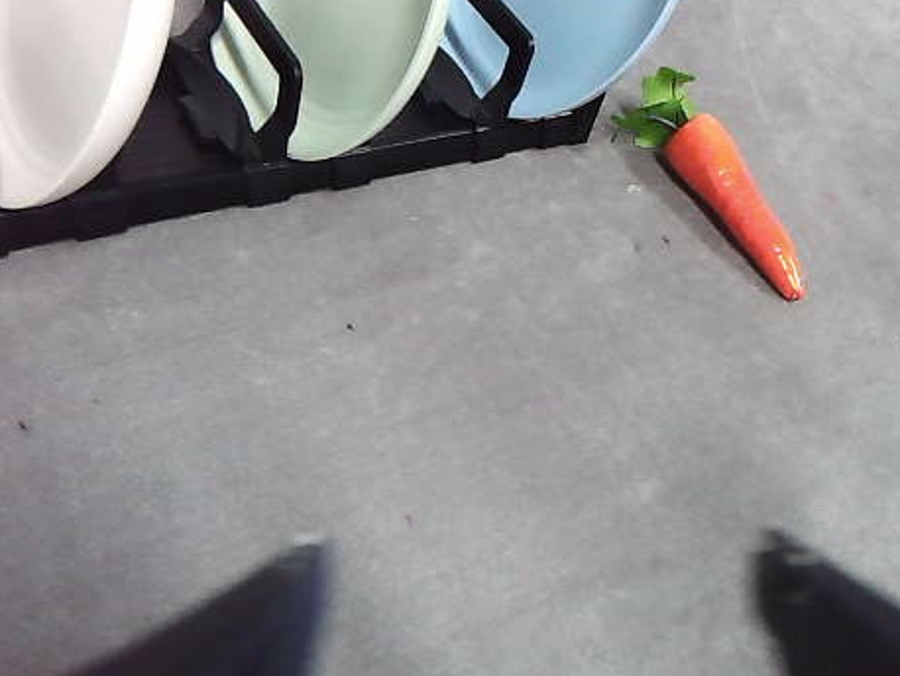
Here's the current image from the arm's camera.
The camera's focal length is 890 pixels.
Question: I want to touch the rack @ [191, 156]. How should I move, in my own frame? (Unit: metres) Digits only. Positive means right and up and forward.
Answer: -0.183, 0.019, 0.361

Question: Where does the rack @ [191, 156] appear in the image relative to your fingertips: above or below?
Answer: above

